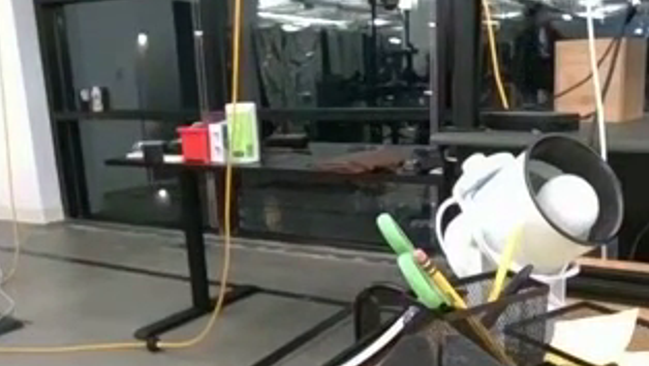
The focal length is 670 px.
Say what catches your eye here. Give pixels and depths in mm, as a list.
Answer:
- organizer (546, 317): 523 mm

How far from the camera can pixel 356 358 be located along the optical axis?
0.549 m

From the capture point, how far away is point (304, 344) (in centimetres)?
268.5

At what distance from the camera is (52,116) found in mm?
5060

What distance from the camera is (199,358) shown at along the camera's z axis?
102.20 inches

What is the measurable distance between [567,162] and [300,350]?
6.981 feet

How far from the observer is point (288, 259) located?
12.706 ft

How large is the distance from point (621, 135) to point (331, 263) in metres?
2.706

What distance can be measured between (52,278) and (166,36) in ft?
5.724

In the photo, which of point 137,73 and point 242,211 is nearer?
point 242,211

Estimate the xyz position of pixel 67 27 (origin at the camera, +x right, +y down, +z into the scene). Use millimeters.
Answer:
(-1794, -1073, 4952)

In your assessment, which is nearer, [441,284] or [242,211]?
[441,284]

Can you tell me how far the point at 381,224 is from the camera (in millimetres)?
442

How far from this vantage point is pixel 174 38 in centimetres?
452.4

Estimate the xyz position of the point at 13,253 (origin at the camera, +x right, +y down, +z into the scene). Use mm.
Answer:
(-1954, 453, 4327)

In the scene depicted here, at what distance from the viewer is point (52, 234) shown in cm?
473.2

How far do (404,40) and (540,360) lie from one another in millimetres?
3342

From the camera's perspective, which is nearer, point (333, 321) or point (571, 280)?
point (571, 280)
